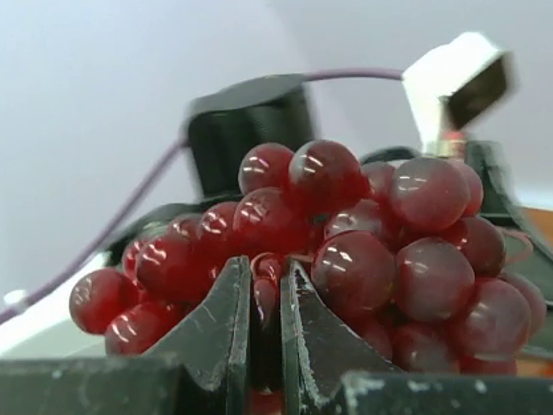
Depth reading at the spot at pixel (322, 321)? 4 in
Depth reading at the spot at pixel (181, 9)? 31 in
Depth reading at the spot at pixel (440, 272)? 5 in
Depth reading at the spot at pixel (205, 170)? 11 in
